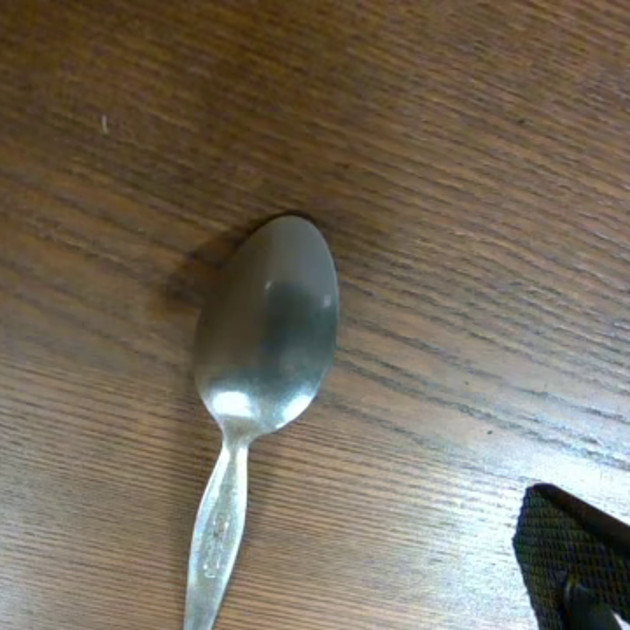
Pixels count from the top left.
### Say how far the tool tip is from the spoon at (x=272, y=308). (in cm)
Approx. 3.9 centimetres.

